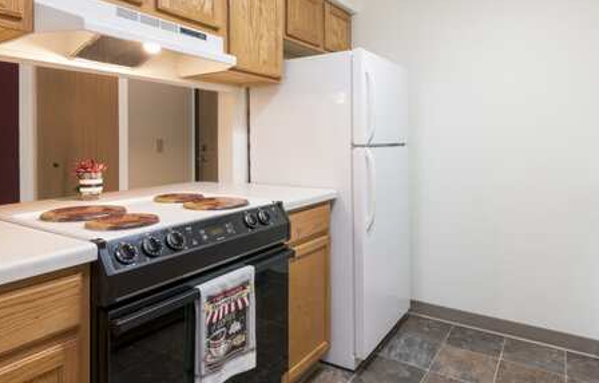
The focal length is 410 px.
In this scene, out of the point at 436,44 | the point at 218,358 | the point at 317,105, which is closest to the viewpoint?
the point at 218,358

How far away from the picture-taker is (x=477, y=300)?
2.50m

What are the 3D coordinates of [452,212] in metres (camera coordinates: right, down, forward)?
(0.96, 0.13, 2.51)

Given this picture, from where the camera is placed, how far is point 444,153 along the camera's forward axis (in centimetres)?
251

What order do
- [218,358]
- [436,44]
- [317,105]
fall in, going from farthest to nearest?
1. [436,44]
2. [317,105]
3. [218,358]

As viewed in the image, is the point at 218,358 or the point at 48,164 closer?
the point at 218,358

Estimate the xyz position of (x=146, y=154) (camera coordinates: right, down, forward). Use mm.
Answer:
(-872, -215, 2383)

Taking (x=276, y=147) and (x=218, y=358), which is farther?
(x=276, y=147)

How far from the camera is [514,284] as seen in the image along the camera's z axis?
2376 millimetres

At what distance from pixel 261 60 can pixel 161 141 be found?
2.70ft

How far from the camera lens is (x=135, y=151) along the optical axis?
7.63ft

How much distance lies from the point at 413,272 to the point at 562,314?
0.85m

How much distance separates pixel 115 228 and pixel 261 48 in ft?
4.00

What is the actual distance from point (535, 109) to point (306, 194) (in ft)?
4.60

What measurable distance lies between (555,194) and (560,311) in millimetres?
651

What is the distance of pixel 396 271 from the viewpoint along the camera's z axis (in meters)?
2.38

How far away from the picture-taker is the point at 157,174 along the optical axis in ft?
7.93

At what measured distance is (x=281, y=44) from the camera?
2.14m

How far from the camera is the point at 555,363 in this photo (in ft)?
6.87

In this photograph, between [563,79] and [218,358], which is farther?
[563,79]

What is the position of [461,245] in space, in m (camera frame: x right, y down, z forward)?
(1.01, 0.33, 2.51)

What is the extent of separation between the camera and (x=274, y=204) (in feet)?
5.43

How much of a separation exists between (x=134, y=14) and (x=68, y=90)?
39.0 inches
